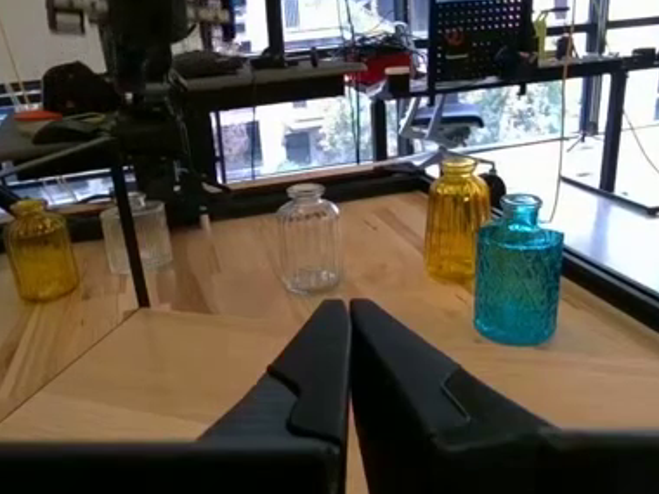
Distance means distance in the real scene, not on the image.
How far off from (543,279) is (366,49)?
253.3 cm

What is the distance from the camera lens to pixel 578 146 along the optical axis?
3.698m

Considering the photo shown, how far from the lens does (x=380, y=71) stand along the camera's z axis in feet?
8.418

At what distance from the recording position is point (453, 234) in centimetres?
54.8

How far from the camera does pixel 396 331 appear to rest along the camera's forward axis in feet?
0.290

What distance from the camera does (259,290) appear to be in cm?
55.7

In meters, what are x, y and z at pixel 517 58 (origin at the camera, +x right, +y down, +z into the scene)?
(0.820, -0.829, 2.495)

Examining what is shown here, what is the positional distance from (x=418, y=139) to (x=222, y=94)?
256.3 cm

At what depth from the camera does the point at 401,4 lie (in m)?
3.568

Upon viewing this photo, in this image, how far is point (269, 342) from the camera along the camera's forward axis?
0.382m

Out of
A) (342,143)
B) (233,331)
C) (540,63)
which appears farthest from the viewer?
(342,143)

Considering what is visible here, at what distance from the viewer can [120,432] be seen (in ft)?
0.998

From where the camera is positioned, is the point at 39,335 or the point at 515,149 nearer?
the point at 39,335

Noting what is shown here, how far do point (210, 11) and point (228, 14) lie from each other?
1.8cm

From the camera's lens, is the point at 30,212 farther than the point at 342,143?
No

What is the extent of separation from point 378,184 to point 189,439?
1.918ft

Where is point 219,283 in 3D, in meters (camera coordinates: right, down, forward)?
(-0.114, 0.037, 0.579)

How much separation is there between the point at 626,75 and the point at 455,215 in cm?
295.7

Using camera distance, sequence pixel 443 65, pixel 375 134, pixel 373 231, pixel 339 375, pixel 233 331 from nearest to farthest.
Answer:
pixel 339 375, pixel 233 331, pixel 373 231, pixel 443 65, pixel 375 134

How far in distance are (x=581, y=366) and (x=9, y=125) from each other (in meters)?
1.298

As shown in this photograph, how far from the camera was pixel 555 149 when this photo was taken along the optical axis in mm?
3661

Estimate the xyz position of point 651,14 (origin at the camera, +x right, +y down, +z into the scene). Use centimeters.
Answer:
(222.4, -161.4, 397.4)

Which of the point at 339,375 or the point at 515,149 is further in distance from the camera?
the point at 515,149
